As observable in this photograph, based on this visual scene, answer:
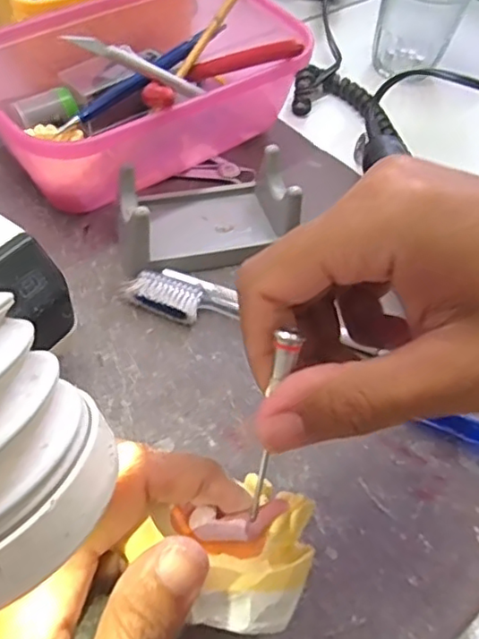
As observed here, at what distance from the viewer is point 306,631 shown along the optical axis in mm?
229

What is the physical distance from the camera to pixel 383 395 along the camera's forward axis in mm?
162

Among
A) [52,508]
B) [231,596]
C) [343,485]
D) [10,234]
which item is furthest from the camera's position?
[343,485]

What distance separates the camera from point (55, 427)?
14.0 cm

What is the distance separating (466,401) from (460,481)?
0.129m

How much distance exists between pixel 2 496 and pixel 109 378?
15.2 centimetres

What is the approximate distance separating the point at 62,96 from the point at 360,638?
1.041ft

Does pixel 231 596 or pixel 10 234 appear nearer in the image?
pixel 231 596

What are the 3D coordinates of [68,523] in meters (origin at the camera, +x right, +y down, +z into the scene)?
(-0.038, 0.045, 0.135)

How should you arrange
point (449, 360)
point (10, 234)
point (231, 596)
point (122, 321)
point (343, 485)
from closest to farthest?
point (449, 360) < point (231, 596) < point (10, 234) < point (343, 485) < point (122, 321)

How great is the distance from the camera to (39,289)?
0.236 m

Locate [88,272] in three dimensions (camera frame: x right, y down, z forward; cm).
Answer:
(-7.9, -2.5, 31.2)

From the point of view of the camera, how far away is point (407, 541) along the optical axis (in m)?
0.254

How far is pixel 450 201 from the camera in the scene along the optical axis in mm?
154

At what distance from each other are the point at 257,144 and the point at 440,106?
150 mm

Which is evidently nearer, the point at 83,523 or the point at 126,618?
the point at 83,523

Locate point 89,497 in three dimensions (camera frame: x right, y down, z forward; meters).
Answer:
(-0.034, 0.040, 0.140)

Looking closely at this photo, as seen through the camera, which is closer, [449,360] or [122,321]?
[449,360]

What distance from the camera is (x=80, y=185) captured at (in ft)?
1.057

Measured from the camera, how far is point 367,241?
0.158m

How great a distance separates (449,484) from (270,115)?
0.821ft

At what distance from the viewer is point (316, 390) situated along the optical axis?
0.166 metres

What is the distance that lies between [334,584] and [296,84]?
328mm
